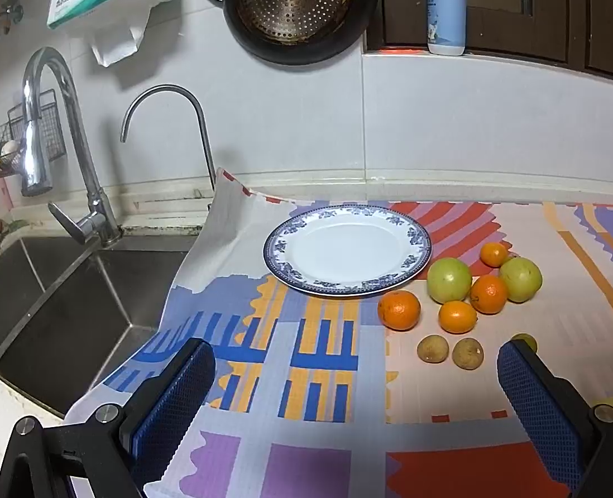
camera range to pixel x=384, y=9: 0.450 m
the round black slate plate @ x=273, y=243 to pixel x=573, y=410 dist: round black slate plate not found
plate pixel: x=419, y=249
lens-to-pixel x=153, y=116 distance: 0.557 m
